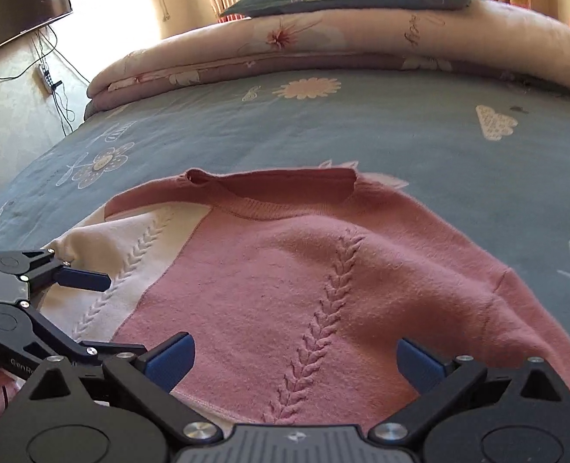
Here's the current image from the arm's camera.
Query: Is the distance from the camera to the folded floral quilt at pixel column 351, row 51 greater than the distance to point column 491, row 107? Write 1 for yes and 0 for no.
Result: 1
